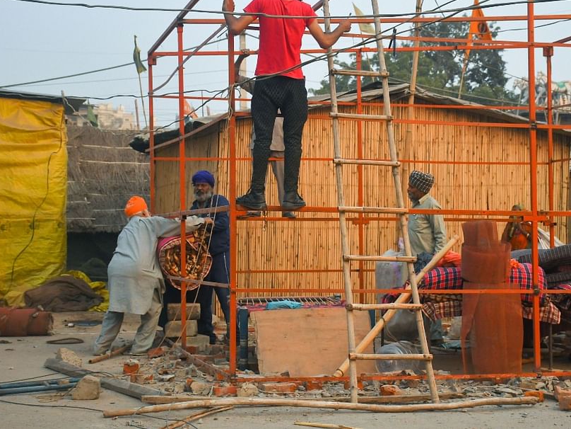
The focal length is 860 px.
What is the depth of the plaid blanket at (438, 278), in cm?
707.0
